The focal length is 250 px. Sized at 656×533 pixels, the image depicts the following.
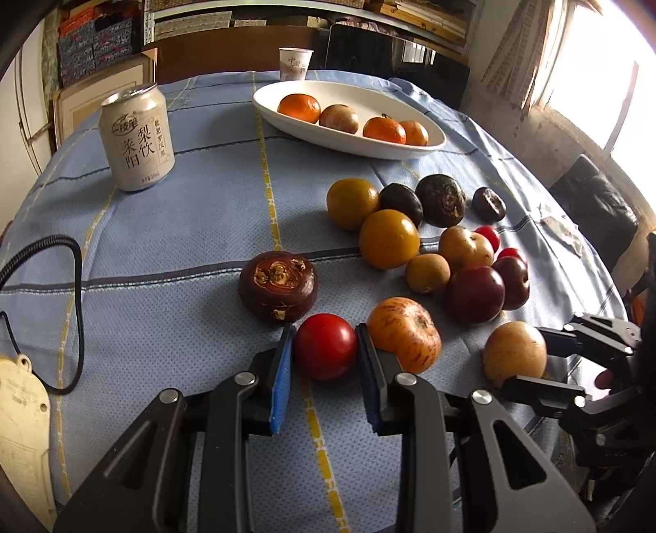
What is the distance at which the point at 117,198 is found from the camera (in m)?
0.17

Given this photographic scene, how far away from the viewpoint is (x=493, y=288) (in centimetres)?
12.6

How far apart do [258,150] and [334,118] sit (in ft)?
0.28

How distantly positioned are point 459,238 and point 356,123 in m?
0.17

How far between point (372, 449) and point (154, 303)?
139mm

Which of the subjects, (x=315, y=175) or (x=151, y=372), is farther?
(x=315, y=175)

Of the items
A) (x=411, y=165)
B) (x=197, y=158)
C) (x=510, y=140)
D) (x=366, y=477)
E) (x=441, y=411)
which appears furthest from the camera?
(x=510, y=140)

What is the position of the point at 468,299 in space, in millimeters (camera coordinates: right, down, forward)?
(85, 17, 130)

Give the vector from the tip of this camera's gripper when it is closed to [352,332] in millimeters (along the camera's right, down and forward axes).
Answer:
(13, -7, -21)

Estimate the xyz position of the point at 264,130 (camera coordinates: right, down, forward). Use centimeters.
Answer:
(-7.0, -16.4, 25.8)

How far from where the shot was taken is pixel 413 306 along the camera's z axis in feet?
0.38

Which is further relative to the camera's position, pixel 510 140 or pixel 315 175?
pixel 510 140

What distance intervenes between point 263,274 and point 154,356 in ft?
0.25

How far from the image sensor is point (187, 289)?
132 mm

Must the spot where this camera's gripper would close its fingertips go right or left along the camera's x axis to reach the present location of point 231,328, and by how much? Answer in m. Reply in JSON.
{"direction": "left", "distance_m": 0.048}

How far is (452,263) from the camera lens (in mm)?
158

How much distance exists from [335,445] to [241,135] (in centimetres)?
29.6

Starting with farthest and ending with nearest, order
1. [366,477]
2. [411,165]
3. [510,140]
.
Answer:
[510,140] → [411,165] → [366,477]

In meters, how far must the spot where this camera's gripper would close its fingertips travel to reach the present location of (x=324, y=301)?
0.02

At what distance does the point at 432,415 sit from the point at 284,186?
190 millimetres

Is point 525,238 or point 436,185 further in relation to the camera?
point 525,238

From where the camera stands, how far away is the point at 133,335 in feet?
0.35

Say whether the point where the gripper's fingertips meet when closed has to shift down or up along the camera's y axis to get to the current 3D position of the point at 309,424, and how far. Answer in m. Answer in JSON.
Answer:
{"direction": "down", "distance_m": 0.035}

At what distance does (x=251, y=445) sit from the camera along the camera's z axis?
0.09 metres

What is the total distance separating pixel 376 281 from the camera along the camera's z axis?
6.17 inches

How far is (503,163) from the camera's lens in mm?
361

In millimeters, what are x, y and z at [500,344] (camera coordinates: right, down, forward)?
(99, 42, 112)
